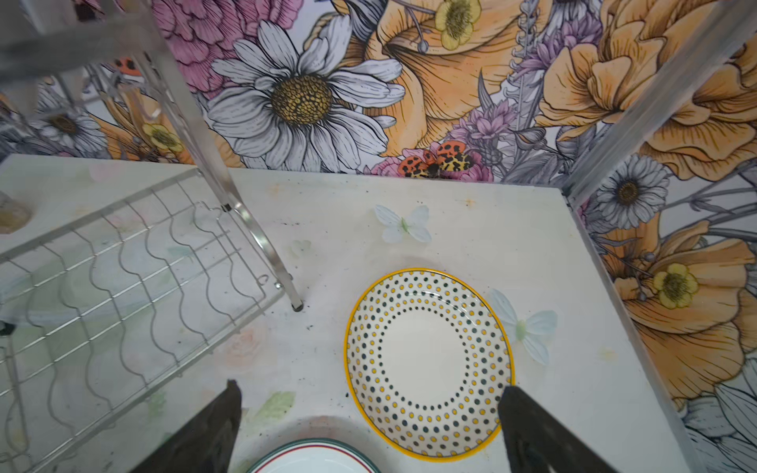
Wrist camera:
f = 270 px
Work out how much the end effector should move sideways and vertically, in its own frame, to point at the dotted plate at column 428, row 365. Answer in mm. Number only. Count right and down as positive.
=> 72, 194
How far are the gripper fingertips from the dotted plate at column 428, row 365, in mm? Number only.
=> 276
